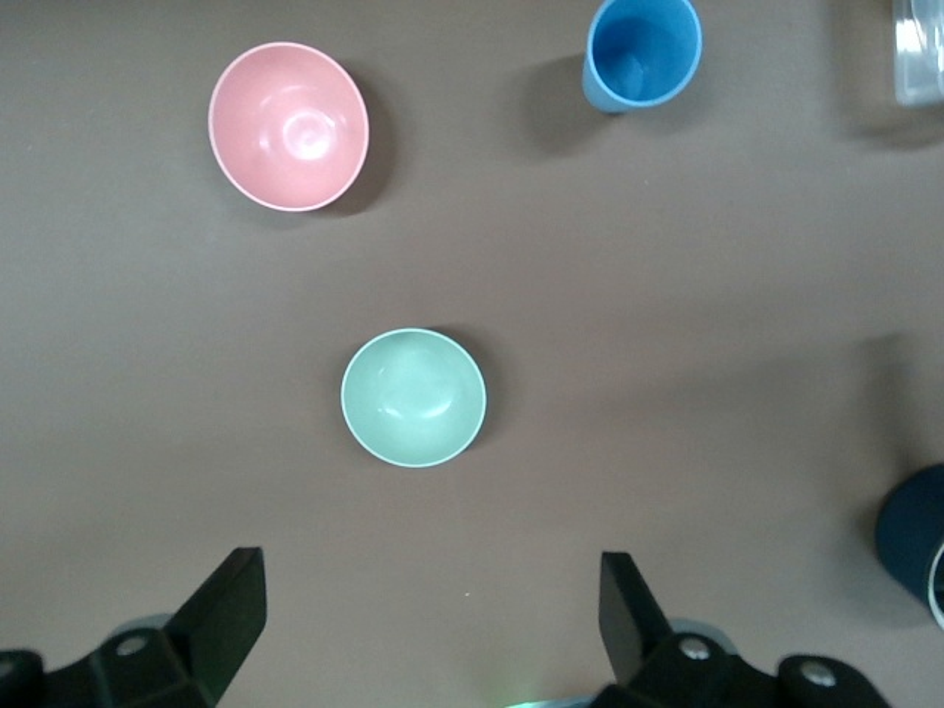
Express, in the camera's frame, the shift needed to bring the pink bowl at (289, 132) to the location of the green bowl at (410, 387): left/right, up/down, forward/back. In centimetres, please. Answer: Right 10.4 centimetres, down 23.7 centimetres, forward 6.5 centimetres.
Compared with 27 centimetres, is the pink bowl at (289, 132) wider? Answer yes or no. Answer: No.
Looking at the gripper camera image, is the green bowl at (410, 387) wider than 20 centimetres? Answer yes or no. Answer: No.
